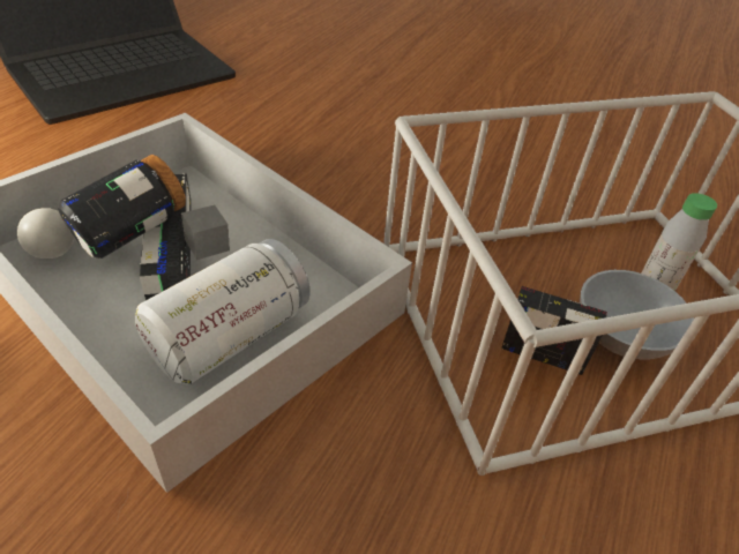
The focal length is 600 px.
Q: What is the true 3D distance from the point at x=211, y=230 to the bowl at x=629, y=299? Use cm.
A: 46.9
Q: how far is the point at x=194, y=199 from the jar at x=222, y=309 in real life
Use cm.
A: 29.0
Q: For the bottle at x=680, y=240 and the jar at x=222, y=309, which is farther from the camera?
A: bottle
